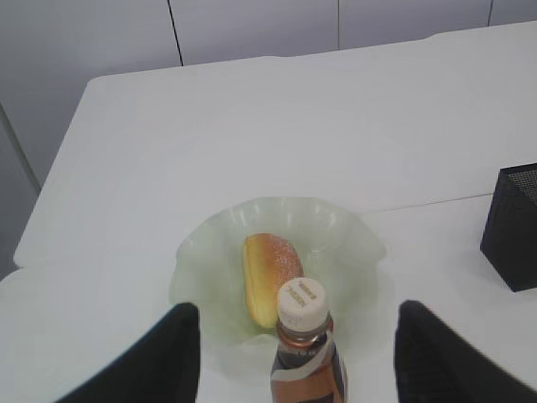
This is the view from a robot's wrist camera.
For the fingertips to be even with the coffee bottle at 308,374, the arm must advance 146 mm.
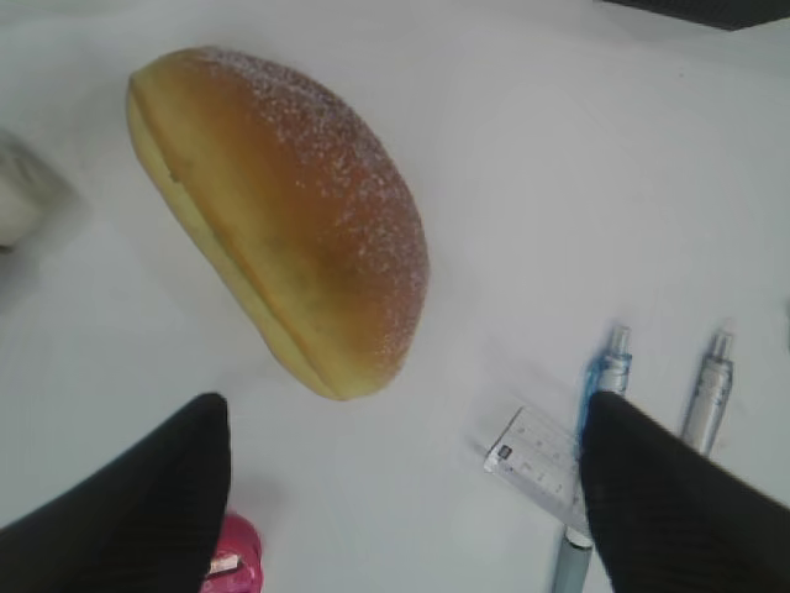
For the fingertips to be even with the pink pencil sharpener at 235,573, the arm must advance 58 mm.
